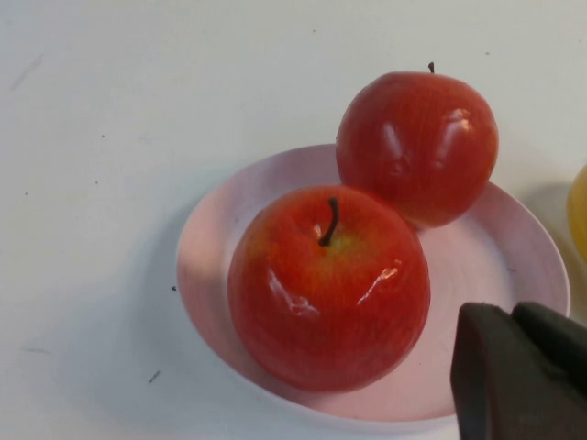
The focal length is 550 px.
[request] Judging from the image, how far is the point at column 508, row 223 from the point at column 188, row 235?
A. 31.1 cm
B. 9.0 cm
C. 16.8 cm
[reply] C
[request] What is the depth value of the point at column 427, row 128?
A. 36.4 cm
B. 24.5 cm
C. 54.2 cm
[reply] B
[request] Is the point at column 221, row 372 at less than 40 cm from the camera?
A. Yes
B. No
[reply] A
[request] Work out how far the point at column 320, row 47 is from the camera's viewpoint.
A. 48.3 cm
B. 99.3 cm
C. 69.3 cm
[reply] A
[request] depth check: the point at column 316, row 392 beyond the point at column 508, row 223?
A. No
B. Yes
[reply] A
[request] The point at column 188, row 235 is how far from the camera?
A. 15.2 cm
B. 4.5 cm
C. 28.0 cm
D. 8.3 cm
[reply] C
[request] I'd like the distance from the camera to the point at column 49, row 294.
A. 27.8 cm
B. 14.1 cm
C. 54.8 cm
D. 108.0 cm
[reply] A
